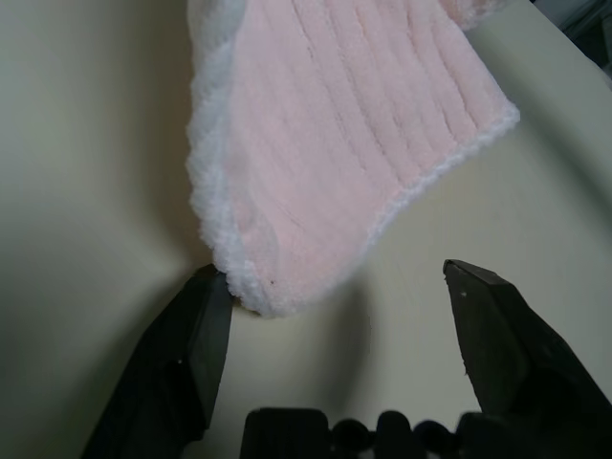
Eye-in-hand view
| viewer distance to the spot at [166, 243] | 0.114 m |
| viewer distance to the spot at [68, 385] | 0.090 m |
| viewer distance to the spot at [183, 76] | 0.147 m |
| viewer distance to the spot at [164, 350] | 0.077 m |
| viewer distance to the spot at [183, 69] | 0.148 m |
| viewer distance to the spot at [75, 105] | 0.119 m |
